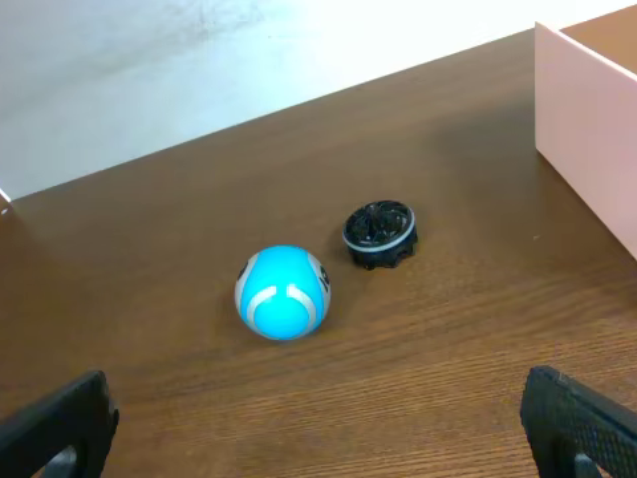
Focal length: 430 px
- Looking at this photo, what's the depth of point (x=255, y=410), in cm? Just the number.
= 25.4
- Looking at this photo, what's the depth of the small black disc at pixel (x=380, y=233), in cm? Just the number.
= 30.4
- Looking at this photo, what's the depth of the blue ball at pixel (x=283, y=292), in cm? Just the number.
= 25.1
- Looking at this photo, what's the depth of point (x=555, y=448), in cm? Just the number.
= 8.3
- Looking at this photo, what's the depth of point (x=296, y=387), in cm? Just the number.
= 25.7
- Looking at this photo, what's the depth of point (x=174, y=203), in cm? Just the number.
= 48.8
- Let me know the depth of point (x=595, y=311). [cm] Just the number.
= 23.0
